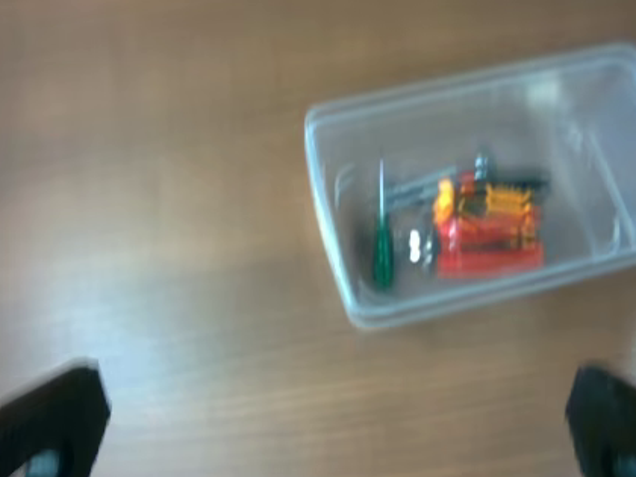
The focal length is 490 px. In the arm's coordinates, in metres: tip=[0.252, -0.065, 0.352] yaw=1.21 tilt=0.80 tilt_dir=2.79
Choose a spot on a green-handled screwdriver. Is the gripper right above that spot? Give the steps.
Green-handled screwdriver: at (382, 233)
Where the gripper would land: (341, 388)
Gap right in the picture ≈ 0.038 m
Gap up in the picture ≈ 0.144 m
Picture right, in the arm's axes = (cos(yaw), sin(yaw)) = (cos(1.21), sin(1.21)) = (0.353, 0.936)
Picture up, in the arm's axes = (-sin(yaw), cos(yaw)) = (-0.936, 0.353)
Move = gap right · picture right + gap up · picture up = 0.038 · (0.353, 0.936) + 0.144 · (-0.936, 0.353) = (-0.121, 0.086) m
Goal = tip + move = (0.252, -0.065) + (-0.121, 0.086) = (0.131, 0.021) m
Distance to move = √((-0.121)² + 0.086²) = 0.148 m
Lined up (within 0.02 m)? 0.148 ≥ 0.02, so no
